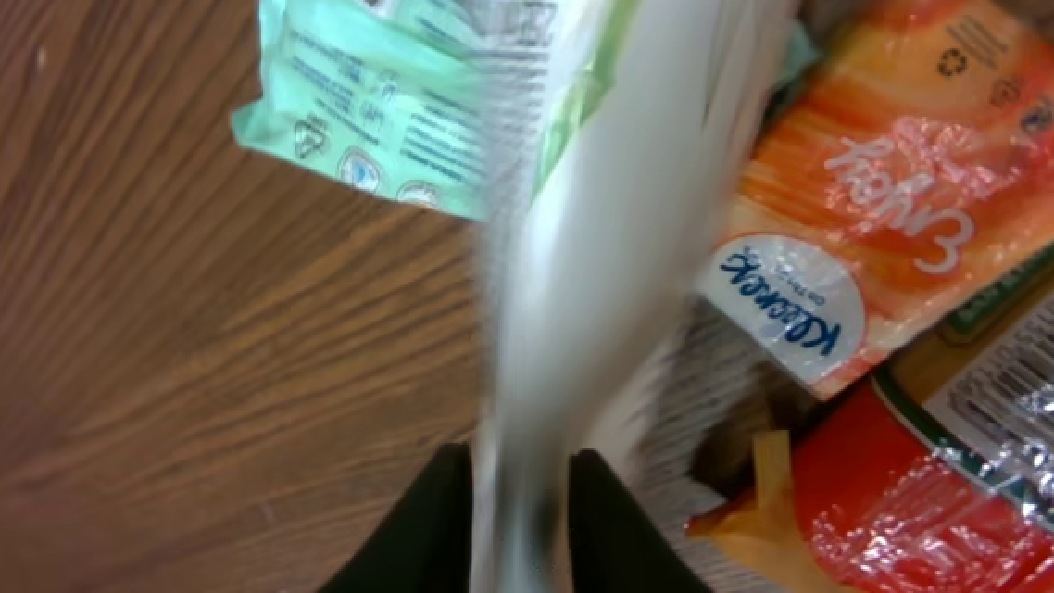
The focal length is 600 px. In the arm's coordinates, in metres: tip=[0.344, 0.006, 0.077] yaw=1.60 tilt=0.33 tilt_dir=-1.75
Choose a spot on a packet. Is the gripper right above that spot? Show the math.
Packet: at (938, 158)
Spot straight below the gripper: (617, 281)
Offset right in the picture ~ 0.062 m
Offset up in the picture ~ 0.044 m
Picture right, in the arm's axes = (cos(yaw), sin(yaw)) = (cos(1.60), sin(1.60)) = (-0.029, 1.000)
Picture up, in the arm's axes = (-sin(yaw), cos(yaw)) = (-1.000, -0.029)
Move = offset right * picture right + offset up * picture up = 0.062 * (-0.029, 1.000) + 0.044 * (-1.000, -0.029) = (-0.046, 0.061) m
Target = tip + move = (0.344, 0.006) + (-0.046, 0.061) = (0.298, 0.067) m
Length of the move = sqrt((-0.046)**2 + 0.061**2) = 0.076 m
Lined up (within 0.02 m)? 0.076 >= 0.02, so no
